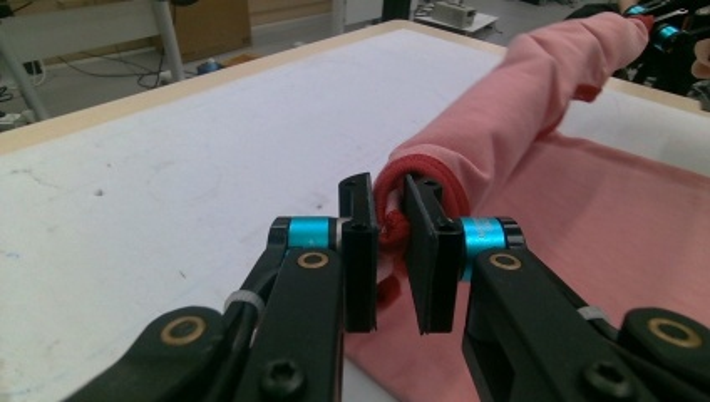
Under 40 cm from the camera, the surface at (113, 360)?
Yes.
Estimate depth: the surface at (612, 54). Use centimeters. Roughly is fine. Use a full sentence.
From where the picture was taken, the surface at (612, 54) is about 28 cm away.
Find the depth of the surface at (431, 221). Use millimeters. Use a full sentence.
Relative to the camera, the surface at (431, 221) sits at a depth of 88 mm.
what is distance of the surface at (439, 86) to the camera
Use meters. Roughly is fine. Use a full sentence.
From where the picture was taken, the surface at (439, 86) is about 0.44 m away.
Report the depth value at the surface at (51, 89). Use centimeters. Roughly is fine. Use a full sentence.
The surface at (51, 89) appears at a camera distance of 166 cm.
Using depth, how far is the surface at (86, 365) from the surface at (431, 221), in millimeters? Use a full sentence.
Measured point to point, the surface at (86, 365) and the surface at (431, 221) are 171 mm apart.
